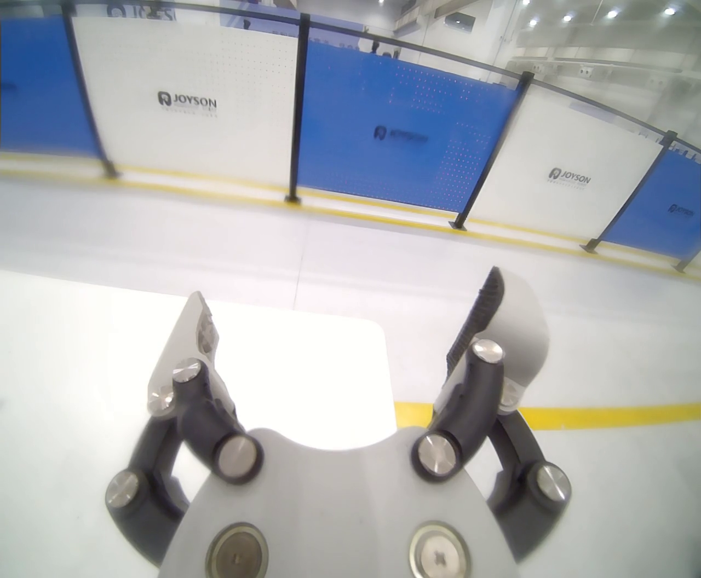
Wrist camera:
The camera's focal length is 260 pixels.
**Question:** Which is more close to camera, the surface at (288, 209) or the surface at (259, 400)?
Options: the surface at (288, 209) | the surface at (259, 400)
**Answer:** the surface at (259, 400)

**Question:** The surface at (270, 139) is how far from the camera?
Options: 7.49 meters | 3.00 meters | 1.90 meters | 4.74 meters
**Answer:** 1.90 meters

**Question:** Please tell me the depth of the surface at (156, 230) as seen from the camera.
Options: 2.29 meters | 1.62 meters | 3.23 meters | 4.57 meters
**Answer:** 1.62 meters

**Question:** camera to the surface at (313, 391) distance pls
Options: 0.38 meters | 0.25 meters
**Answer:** 0.38 meters

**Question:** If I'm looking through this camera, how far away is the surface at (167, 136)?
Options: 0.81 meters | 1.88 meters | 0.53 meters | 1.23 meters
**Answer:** 1.88 meters

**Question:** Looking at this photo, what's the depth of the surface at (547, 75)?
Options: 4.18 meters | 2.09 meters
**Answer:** 2.09 meters

